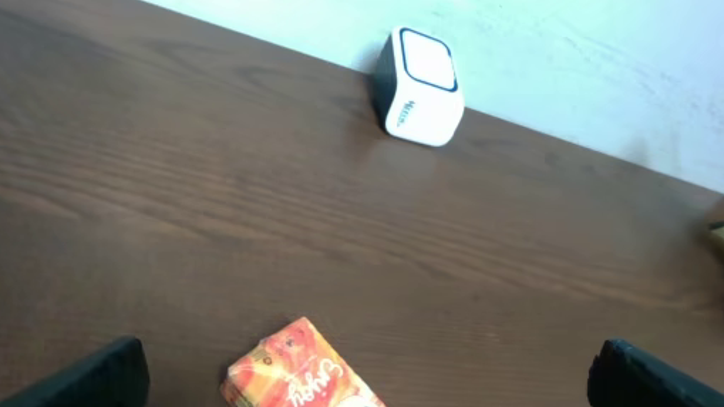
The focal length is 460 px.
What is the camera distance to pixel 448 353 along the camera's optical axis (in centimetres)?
31.2

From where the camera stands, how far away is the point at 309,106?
48.1 cm

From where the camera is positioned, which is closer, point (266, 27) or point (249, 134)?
point (249, 134)

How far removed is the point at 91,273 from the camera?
24.9 centimetres

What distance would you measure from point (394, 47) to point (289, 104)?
13.3 cm

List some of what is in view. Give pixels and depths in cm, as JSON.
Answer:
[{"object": "carton", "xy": [309, 400], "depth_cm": 22.0}, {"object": "white wall", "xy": [591, 32], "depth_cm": 62.4}]

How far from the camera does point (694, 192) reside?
832 millimetres

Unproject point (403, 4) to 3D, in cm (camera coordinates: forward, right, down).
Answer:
(55.6, 5.0, -24.0)

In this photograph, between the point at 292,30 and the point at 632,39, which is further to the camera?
the point at 632,39

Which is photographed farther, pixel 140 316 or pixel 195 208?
pixel 195 208

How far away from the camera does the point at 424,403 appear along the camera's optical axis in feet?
0.902

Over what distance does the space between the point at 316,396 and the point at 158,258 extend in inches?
4.98

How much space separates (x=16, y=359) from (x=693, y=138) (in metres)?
0.949

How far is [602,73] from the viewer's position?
2.203 feet

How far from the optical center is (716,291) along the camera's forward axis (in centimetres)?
55.4

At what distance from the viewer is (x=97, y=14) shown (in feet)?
1.451

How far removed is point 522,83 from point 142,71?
0.497 meters

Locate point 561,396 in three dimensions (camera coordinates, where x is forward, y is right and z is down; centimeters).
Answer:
(32.5, 14.1, 13.7)
